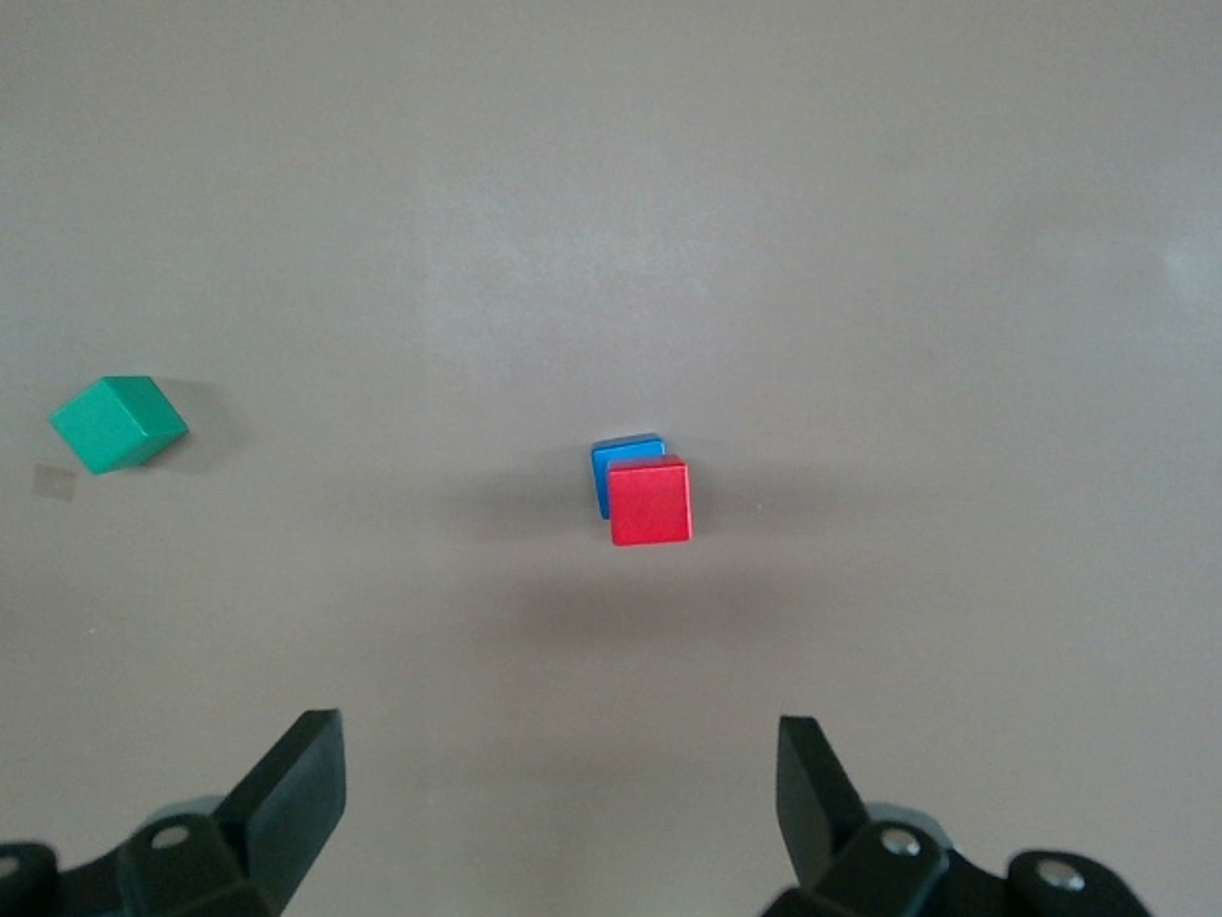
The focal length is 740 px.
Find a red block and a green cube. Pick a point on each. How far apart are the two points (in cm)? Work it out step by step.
Red block: at (652, 497), depth ≈ 45.1 cm
Green cube: at (121, 421), depth ≈ 49.1 cm
Gap in the image plane ≈ 35.7 cm
Depth gap = 49.1 - 45.1 = 4.0 cm
Distance = sqrt(gap in the image plane^2 + depth gap^2) = sqrt(35.7^2 + 4.0^2) = 35.9 cm
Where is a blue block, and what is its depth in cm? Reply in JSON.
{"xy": [631, 447], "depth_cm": 50.7}
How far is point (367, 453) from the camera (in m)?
0.55
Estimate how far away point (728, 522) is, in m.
0.56
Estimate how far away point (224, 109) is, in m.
0.51
